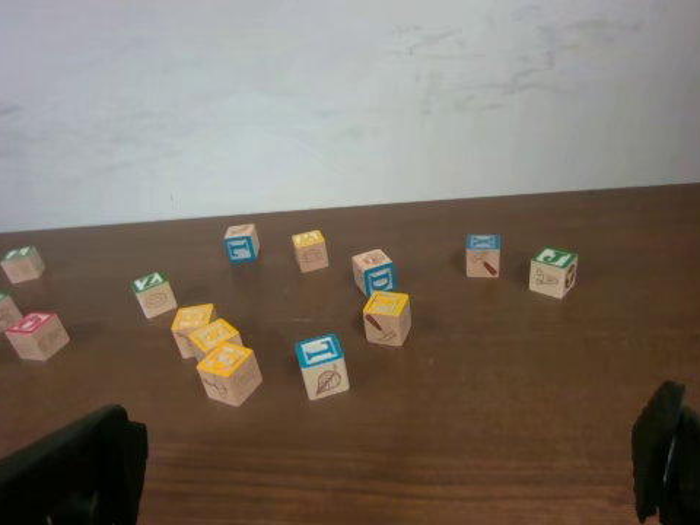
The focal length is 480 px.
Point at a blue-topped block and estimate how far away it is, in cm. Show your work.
Position in the image: (320, 358)
Edge pixels: (315, 338), (330, 394)
Size in pixels = √((330 - 315)² + (394 - 338)²) = 58 px
Actual size ≈ 4.1 cm
Depth = focal length · actual size / size in pixels = 480 · 4.1 / 58 = 33.9 cm
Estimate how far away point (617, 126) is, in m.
0.57
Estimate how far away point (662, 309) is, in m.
0.38
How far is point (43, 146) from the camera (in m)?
0.64
